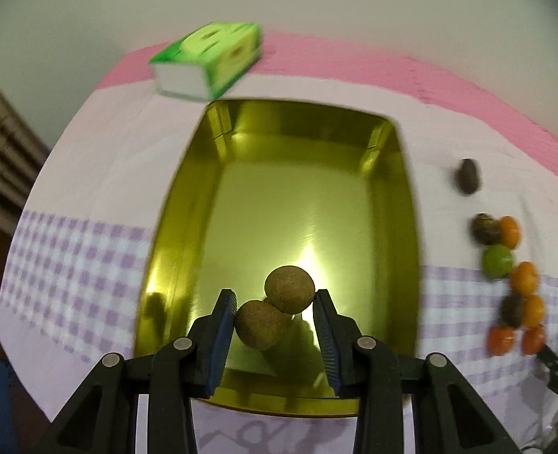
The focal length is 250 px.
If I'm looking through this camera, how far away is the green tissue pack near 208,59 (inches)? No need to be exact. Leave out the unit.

9

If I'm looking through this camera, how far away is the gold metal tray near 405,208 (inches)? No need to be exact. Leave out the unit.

7

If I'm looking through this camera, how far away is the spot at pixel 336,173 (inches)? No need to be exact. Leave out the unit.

9

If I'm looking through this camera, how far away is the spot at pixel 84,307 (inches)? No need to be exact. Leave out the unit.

7

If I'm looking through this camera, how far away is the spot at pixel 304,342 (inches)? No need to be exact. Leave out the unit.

7

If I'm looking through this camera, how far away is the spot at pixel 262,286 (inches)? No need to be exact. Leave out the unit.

7

